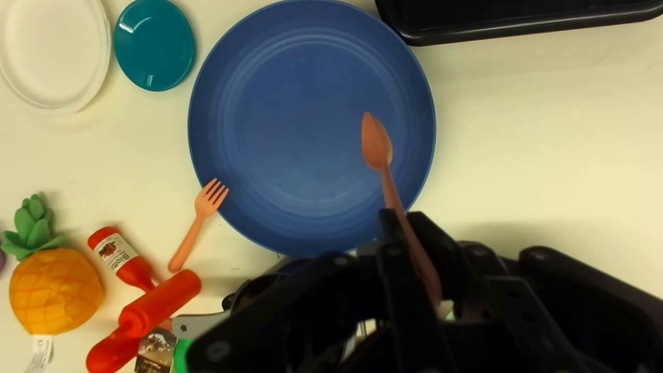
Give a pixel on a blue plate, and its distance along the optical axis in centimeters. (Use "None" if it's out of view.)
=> 300,130, 39.7 cm
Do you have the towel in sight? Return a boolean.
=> False
